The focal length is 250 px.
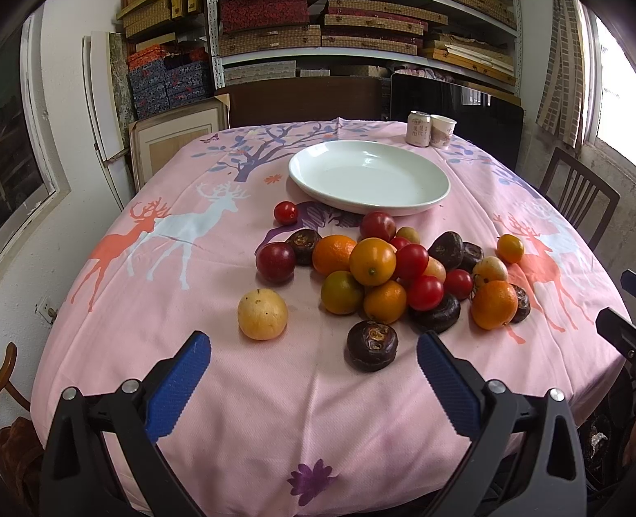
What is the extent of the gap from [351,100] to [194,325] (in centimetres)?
135.3

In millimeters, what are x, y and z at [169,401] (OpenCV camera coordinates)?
(-52, 50, 66)

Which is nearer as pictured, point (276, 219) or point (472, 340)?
point (472, 340)

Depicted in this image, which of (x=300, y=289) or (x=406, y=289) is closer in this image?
(x=406, y=289)

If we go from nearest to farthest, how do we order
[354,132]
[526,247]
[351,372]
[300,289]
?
[351,372] < [300,289] < [526,247] < [354,132]

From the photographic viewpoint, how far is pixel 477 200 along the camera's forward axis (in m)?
0.369

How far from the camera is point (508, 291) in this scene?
17.3 cm

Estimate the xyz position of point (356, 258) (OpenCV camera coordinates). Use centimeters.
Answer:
(2.9, 0.0, 18.6)

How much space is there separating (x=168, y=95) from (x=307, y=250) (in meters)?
1.554

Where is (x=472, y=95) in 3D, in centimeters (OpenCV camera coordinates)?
(89.1, -94.1, 101.6)

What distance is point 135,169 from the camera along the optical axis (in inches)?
45.50

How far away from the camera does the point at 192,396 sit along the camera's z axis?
15.0cm

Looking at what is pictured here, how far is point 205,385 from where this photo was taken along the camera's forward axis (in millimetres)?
159

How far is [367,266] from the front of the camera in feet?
0.589

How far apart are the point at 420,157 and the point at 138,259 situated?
48.9 cm

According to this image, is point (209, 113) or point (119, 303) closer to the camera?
point (119, 303)

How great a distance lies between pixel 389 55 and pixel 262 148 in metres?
1.110

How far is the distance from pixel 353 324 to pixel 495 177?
48.0 centimetres

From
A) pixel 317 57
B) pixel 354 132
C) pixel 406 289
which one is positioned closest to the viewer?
pixel 406 289

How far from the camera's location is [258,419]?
139 mm

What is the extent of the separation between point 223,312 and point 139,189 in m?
1.511

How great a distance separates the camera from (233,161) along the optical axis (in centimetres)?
49.3

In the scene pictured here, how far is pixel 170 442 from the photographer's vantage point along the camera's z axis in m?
0.117
